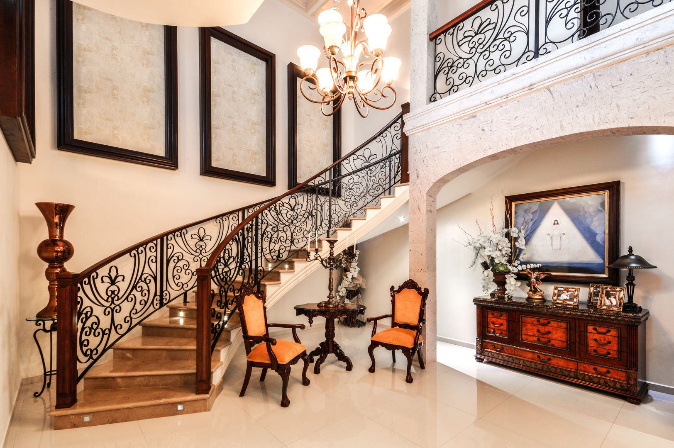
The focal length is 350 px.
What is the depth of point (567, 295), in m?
4.312
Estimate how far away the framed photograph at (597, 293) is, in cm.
409.4
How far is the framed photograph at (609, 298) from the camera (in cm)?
389.8
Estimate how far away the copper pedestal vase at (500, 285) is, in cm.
476.2
